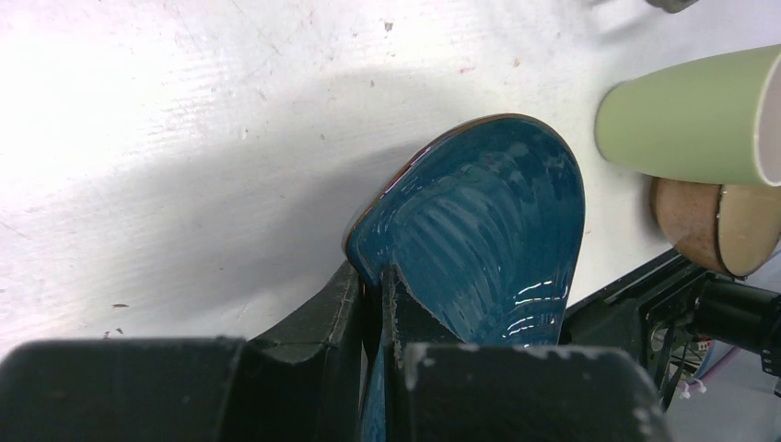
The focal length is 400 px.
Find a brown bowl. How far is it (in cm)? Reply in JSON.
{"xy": [719, 220], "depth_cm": 28.5}
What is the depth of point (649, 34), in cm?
31.5
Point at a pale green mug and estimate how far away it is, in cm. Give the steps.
Pixel: (687, 128)
Edges: (687, 63), (687, 180)
Size in the image = 180 - 63 = 117 px
True size ≈ 7.5 cm
Depth = focal length * true size / size in the image = 400 * 7.5 / 117 = 25.6 cm
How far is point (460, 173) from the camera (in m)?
0.150
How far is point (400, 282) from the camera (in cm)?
11.6
